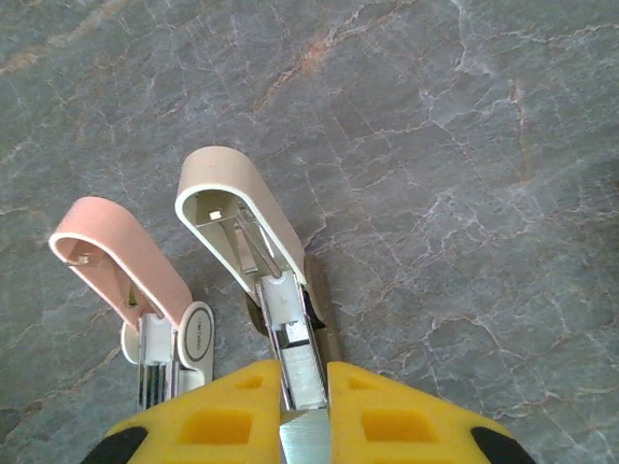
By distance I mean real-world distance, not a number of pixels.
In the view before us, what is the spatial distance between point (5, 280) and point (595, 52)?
11.12 inches

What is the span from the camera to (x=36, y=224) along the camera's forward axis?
0.21 metres

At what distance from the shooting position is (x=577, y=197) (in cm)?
15.2

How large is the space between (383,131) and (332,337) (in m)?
0.09

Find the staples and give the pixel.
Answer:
(304,457)

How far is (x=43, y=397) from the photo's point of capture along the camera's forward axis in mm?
197

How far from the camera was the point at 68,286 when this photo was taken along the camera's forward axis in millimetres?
201

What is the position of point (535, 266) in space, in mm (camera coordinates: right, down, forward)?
(82, 12, 153)

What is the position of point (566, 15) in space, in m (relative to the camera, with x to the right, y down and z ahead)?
(0.099, -0.083, 0.160)

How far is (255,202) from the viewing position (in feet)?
0.38

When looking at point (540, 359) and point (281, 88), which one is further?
point (281, 88)

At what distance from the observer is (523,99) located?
0.525ft

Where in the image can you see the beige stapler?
(240,220)

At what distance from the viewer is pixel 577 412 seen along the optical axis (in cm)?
14.4

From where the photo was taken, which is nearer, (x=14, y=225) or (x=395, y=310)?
(x=395, y=310)

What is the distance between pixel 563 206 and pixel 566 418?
7.4 centimetres

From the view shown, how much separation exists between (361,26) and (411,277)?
10.9 centimetres

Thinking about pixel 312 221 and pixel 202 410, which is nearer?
pixel 202 410

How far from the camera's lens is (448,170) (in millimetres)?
164
